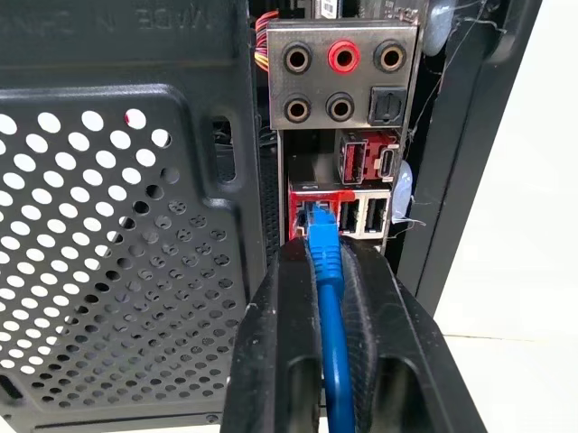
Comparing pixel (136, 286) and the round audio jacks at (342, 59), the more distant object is pixel (136, 286).
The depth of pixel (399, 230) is 13 cm.
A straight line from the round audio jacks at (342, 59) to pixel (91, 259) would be 10 cm long.
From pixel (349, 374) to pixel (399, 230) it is 7 cm.
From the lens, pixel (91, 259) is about 12 cm away.
